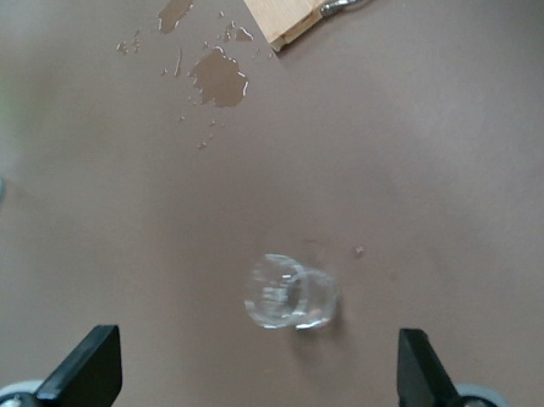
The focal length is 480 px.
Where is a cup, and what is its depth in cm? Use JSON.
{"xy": [290, 293], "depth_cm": 38.2}
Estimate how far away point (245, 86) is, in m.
0.496
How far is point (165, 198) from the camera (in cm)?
49.7
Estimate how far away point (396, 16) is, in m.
0.430
